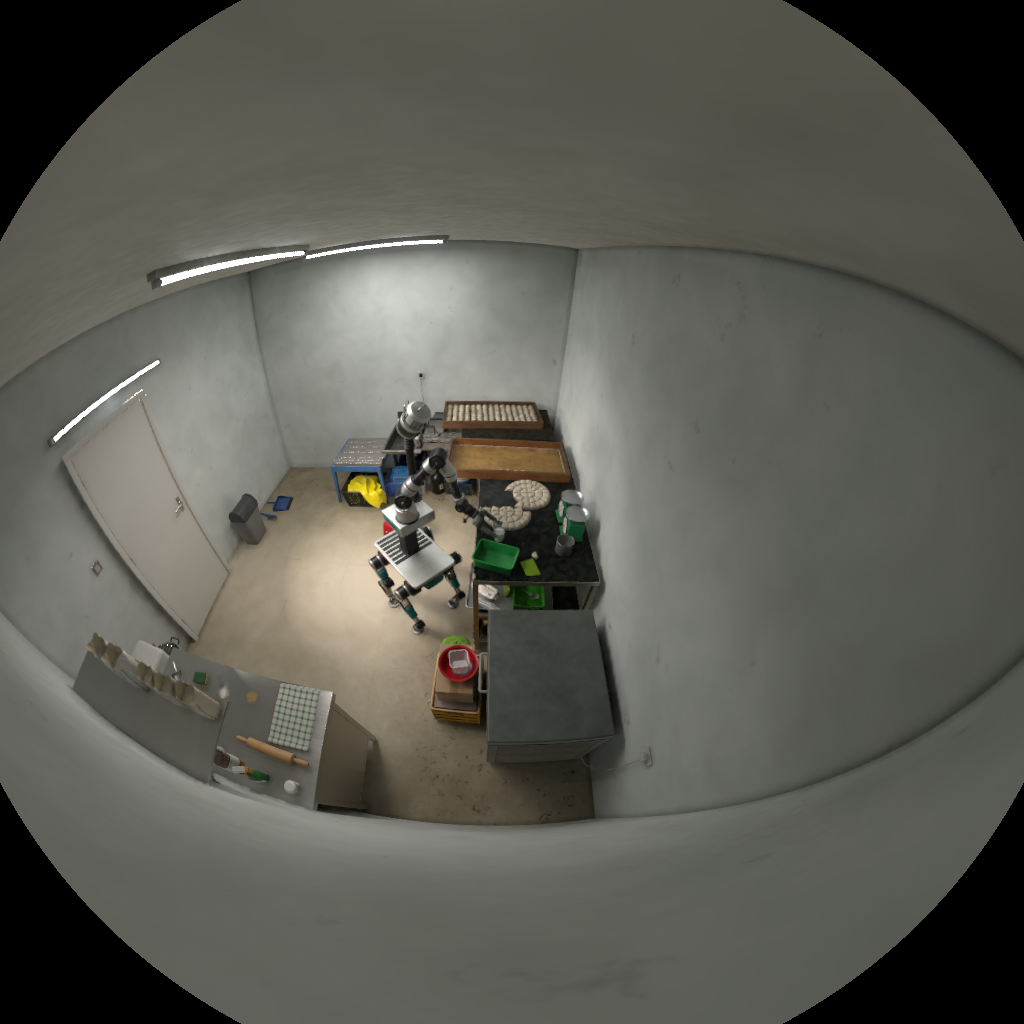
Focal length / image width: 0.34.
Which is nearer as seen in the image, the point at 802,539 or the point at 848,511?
the point at 848,511

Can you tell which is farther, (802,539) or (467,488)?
(467,488)

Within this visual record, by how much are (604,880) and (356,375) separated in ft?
13.733

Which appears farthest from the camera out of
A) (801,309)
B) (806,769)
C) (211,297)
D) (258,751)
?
(211,297)

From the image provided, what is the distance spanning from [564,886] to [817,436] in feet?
3.118

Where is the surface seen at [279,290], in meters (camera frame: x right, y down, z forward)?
(-2.509, -2.390, 2.640)

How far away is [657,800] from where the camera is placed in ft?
3.337

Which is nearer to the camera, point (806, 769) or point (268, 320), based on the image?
point (806, 769)

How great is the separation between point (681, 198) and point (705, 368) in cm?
70.5

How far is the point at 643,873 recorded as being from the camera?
0.256m

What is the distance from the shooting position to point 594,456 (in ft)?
7.791

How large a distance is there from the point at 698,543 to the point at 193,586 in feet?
12.340

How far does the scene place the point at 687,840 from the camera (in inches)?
15.07

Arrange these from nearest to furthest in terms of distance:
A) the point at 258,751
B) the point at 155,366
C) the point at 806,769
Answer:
the point at 806,769 < the point at 258,751 < the point at 155,366

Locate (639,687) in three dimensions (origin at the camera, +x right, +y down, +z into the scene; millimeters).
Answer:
(596, 820, 1417)

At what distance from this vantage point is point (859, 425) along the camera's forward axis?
436 millimetres

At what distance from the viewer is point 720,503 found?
96.7 cm

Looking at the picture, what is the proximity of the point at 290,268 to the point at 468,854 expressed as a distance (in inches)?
176.02

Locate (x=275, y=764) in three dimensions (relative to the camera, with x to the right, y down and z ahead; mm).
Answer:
(-1069, 1142, 1025)

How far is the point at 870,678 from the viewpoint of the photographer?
13.96 inches

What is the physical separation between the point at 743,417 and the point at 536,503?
5.684ft

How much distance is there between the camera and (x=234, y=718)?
1125 millimetres

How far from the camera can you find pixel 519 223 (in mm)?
1236
